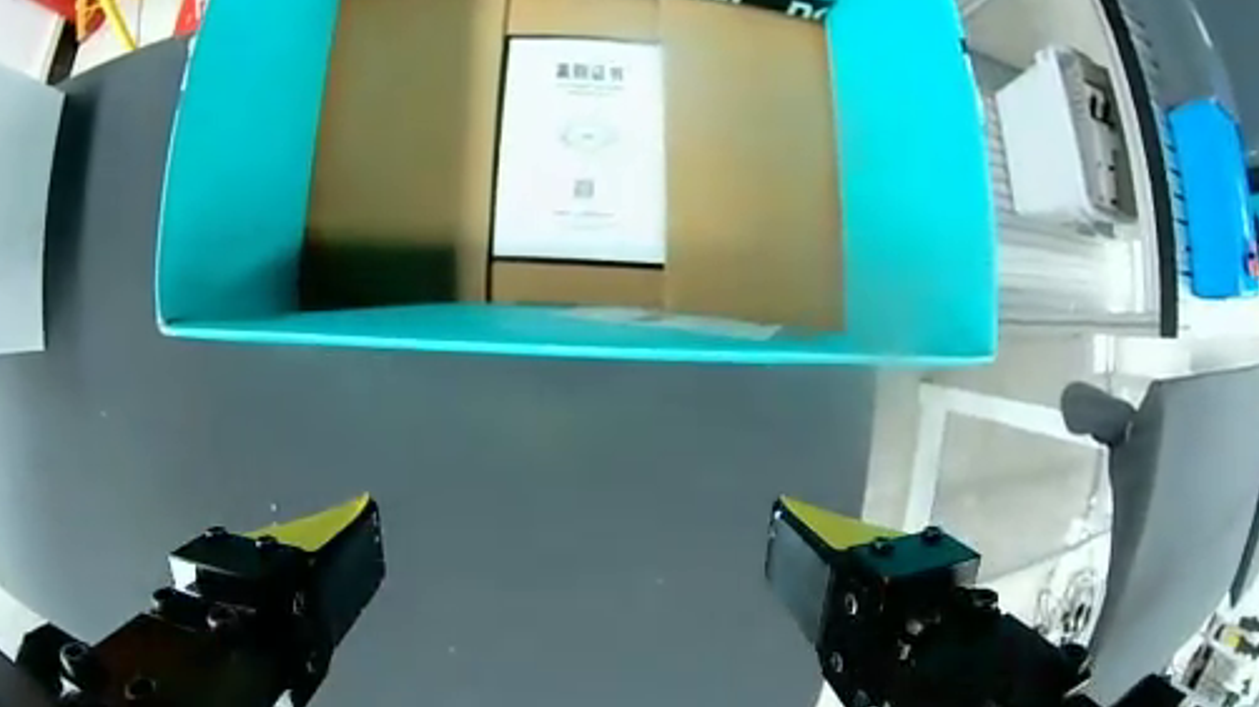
Is the width of the white paper above 6cm? Return a boolean. Answer: true
